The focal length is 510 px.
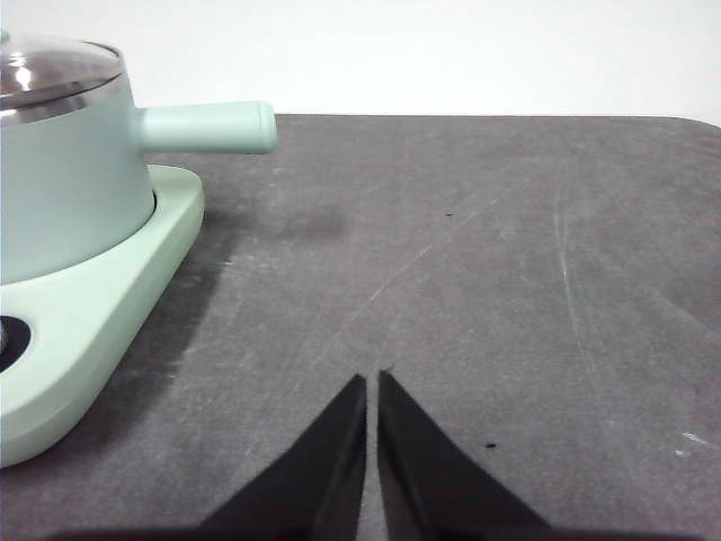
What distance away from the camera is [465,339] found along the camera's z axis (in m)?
0.316

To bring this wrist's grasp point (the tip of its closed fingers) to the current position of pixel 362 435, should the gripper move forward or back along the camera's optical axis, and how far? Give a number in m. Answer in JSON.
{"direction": "back", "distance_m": 0.018}

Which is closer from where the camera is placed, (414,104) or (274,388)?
(274,388)

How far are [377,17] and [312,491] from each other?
0.657 metres

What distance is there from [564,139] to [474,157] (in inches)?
5.41

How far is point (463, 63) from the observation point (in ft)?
2.173

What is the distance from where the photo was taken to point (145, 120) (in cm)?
29.8

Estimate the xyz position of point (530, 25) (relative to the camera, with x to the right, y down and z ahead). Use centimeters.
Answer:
(20.0, -30.4, 63.6)

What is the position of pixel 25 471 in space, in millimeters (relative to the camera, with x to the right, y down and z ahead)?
(-160, 94, 236)

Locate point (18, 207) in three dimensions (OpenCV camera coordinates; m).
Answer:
(-0.173, -0.030, 0.251)

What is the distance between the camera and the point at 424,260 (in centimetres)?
39.2

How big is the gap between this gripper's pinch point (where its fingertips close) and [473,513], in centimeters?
5.6

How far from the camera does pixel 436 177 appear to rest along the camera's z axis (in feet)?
1.724

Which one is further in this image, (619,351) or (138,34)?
(138,34)

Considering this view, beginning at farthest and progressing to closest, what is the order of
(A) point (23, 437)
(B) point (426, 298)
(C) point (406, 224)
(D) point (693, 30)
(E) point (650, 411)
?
1. (D) point (693, 30)
2. (C) point (406, 224)
3. (B) point (426, 298)
4. (E) point (650, 411)
5. (A) point (23, 437)

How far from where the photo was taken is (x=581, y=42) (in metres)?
0.646

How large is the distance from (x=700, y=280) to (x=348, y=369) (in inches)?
10.66

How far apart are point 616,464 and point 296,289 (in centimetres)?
22.0

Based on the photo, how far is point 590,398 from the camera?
277 millimetres

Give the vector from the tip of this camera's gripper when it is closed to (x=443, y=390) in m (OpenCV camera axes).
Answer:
(0.040, 0.038, 0.158)

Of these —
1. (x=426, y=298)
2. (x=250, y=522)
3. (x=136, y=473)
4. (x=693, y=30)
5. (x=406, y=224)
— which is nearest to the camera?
(x=250, y=522)

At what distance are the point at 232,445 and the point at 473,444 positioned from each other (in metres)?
0.118

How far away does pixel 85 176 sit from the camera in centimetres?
26.9

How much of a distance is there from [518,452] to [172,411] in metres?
0.177

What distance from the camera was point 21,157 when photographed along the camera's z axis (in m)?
0.242

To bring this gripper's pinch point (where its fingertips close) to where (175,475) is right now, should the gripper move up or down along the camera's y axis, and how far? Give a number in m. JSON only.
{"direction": "down", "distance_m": 0.066}

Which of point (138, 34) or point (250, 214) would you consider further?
point (138, 34)
